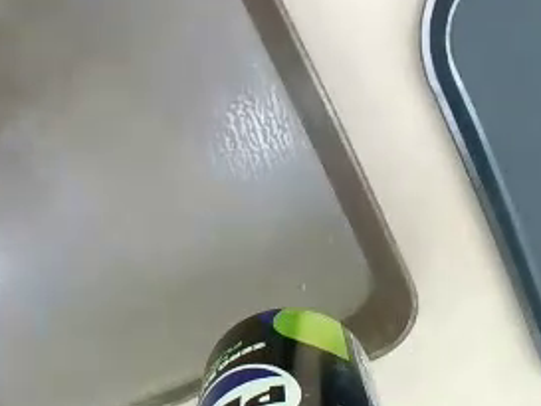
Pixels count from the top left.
- the spot at pixel (452, 240) z-depth (inches): 14
- the spot at pixel (413, 34) → the brown tray at (199, 167) length (inches): 5
- the brown tray at (199, 167) camera distance (inches): 14
- the spot at pixel (96, 201) depth value (inches): 15
- depth reading for the spot at pixel (117, 54) (inches): 14
- camera range to the spot at pixel (397, 256) (inches): 14
- spatial distance the spot at pixel (452, 240) to the spot at pixel (177, 240) (inches): 6
- the spot at pixel (413, 34) distance to camera (inches): 14
